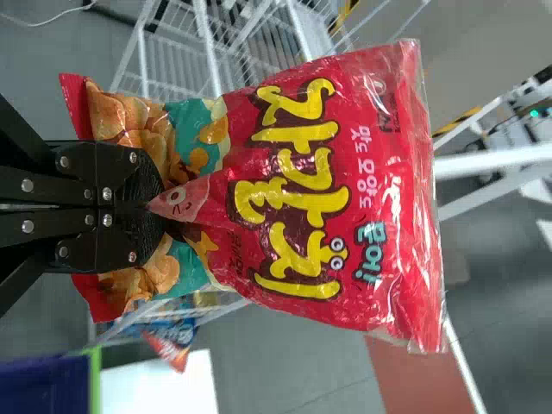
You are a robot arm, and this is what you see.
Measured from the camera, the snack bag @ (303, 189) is 15.1 cm away.
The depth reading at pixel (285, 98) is 16.6 cm.
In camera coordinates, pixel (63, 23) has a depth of 153.2 cm.
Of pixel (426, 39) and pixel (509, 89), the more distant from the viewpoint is pixel (509, 89).
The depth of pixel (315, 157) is 15.4 cm.
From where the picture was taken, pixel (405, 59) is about 18.1 cm away.
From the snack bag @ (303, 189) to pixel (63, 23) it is 189.0 cm.
